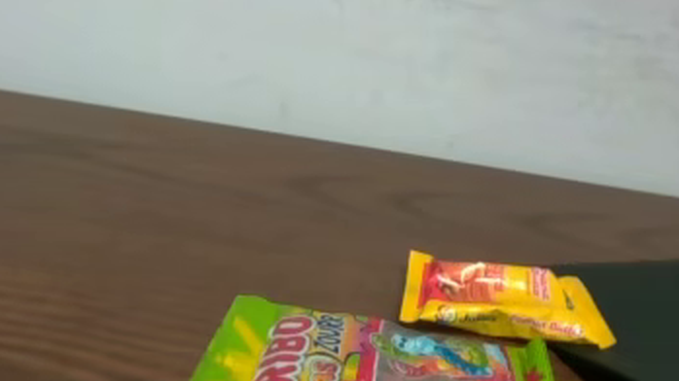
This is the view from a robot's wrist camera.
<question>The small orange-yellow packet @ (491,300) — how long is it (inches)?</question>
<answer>I'd guess 4.7 inches.</answer>
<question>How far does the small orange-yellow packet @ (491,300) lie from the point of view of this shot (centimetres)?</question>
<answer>It's about 37.6 centimetres away.</answer>
